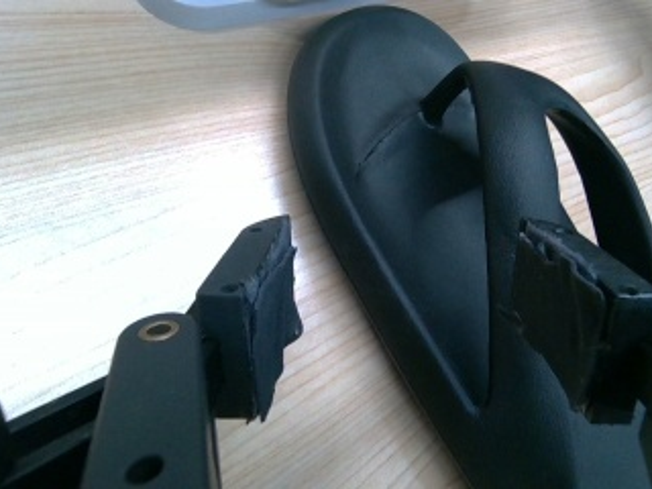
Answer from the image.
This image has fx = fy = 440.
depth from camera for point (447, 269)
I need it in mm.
166 millimetres
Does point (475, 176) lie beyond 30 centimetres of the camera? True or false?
false
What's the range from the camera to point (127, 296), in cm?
14.1 centimetres
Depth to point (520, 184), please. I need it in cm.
14.0 centimetres
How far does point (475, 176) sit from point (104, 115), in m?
0.147 metres
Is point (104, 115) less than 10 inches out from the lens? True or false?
true
